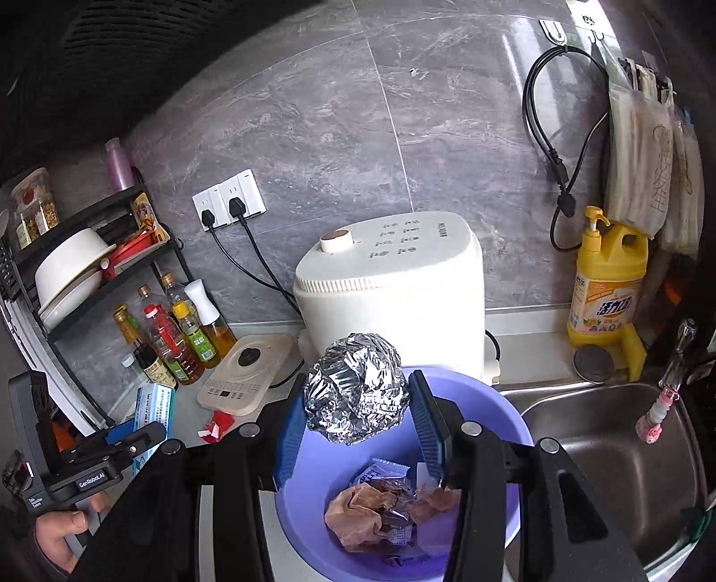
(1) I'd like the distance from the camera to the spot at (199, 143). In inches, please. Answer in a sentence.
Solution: Its depth is about 16.4 inches.
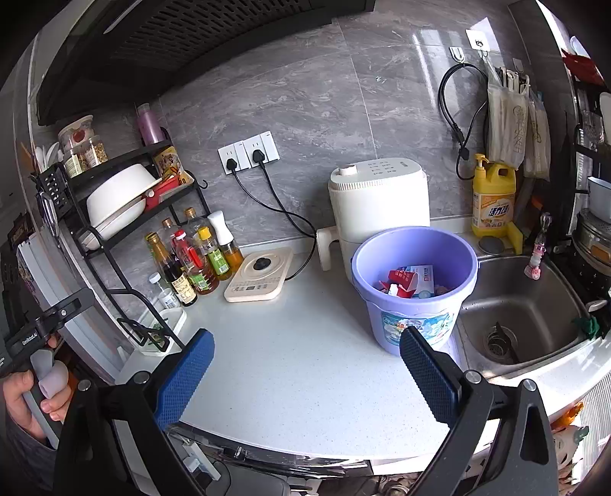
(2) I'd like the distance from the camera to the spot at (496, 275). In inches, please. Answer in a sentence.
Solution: Its depth is about 19.4 inches.
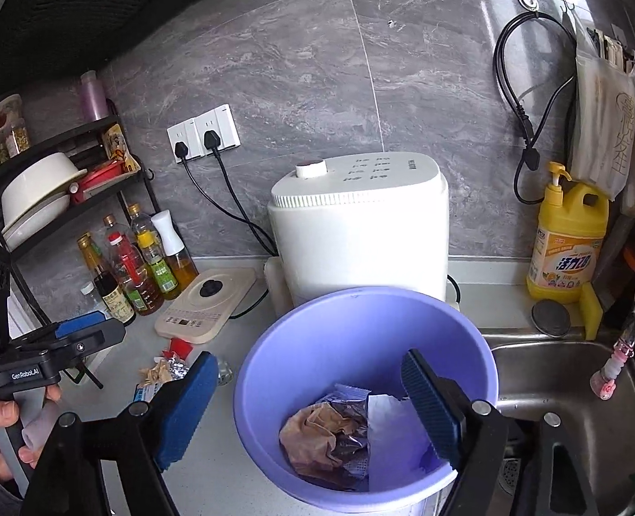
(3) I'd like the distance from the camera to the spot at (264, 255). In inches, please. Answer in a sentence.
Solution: Its depth is about 24.6 inches.
